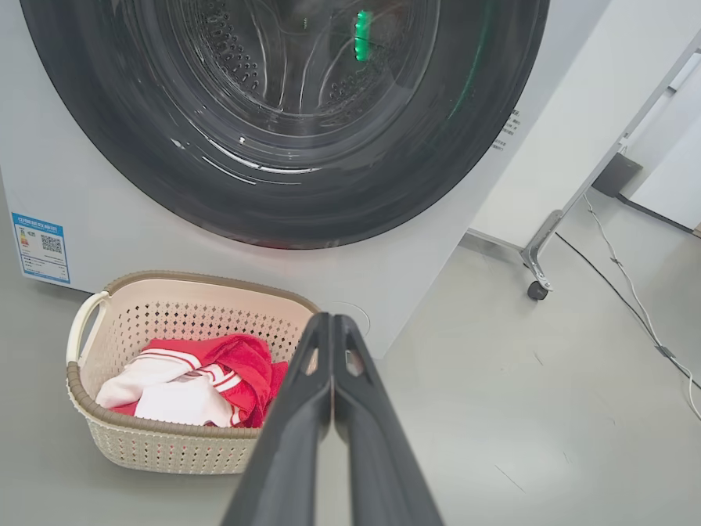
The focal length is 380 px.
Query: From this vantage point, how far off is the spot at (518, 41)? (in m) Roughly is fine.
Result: 0.36
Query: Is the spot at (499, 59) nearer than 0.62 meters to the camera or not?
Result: Yes.
